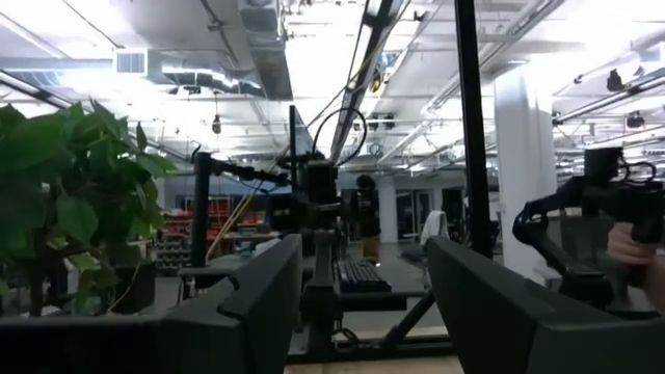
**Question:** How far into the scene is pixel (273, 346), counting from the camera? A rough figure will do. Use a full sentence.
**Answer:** The camera is separated from pixel (273, 346) by 7 cm.

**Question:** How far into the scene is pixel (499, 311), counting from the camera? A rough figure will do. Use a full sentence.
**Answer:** The camera is separated from pixel (499, 311) by 7 cm.

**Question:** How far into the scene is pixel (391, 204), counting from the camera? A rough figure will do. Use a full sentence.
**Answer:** The camera is separated from pixel (391, 204) by 450 cm.

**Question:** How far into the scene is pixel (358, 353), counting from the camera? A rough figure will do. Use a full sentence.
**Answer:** The camera is separated from pixel (358, 353) by 75 cm.

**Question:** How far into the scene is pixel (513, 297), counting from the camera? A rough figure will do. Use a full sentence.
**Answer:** The camera is separated from pixel (513, 297) by 6 cm.

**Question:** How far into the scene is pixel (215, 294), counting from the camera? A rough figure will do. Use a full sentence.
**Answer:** The camera is separated from pixel (215, 294) by 7 cm.

